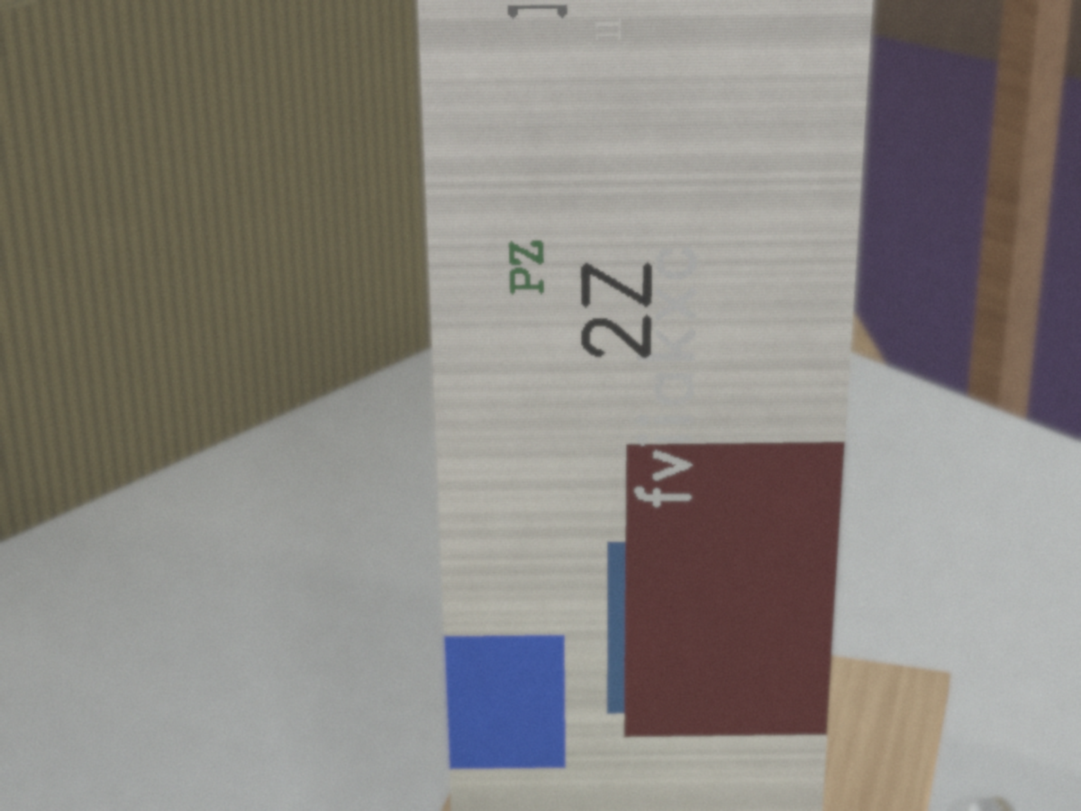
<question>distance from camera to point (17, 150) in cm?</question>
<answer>108 cm.</answer>
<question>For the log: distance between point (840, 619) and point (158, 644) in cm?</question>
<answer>34 cm.</answer>
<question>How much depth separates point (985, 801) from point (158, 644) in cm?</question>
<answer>15 cm.</answer>
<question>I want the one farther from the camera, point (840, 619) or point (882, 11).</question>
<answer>Point (882, 11).</answer>
